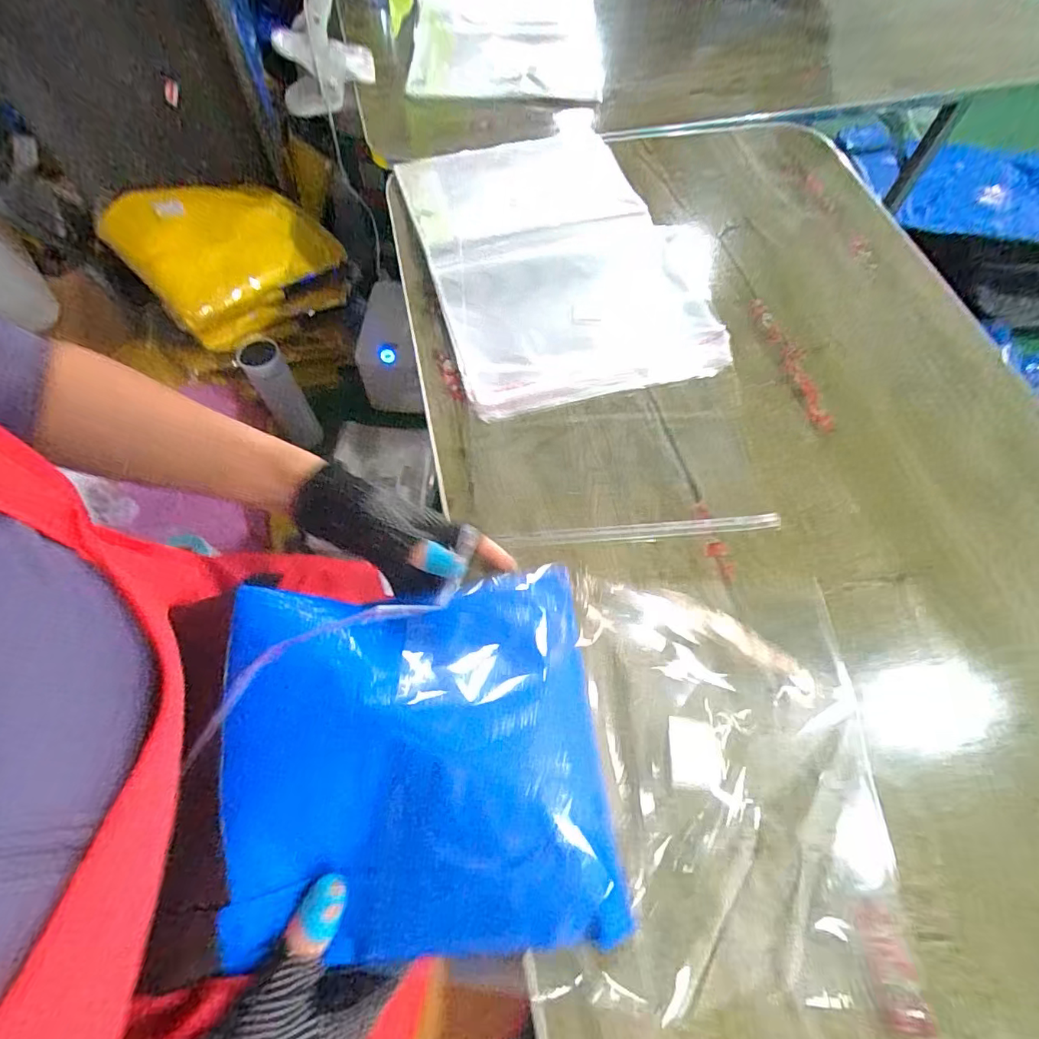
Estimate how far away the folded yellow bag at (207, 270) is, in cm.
80.1
